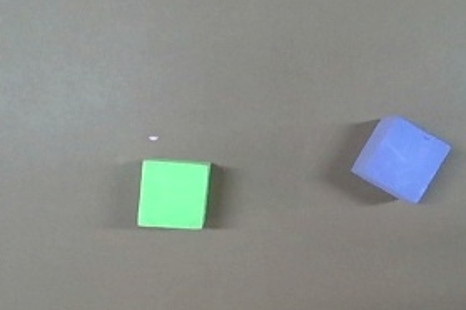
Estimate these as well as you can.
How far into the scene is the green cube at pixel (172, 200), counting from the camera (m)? 0.604 meters
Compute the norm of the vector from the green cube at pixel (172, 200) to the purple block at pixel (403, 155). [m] 0.214 meters
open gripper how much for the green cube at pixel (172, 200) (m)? 0.061 meters
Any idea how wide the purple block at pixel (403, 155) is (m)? 0.066 meters
